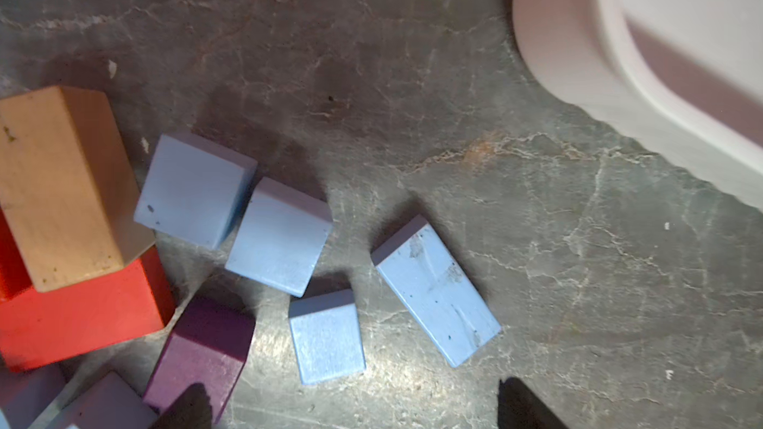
### If a scanner read the photo column by column starting from the right, which would it reach first: the purple block at pixel 208,341 or the blue cube at pixel 415,263?
The blue cube.

### Should someone push the wood block at pixel 45,136 leftward, as the camera sees it, to bring it within the gripper's reach?
No.

### If you tore the picture into two strips with a vertical tear separating the blue cube at pixel 415,263 from the wood block at pixel 45,136, which strip would the blue cube at pixel 415,263 be on, the left or right strip?
Right.

